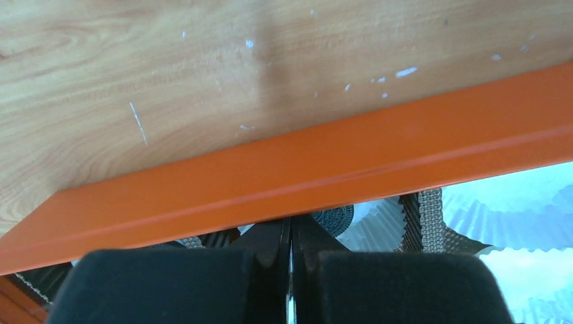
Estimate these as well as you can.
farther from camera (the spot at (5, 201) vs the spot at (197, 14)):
spot at (5, 201)
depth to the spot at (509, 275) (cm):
20
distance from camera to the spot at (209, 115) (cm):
14
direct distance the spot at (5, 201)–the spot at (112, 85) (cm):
12
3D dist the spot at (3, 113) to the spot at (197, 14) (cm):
12
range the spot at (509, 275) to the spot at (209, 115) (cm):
22
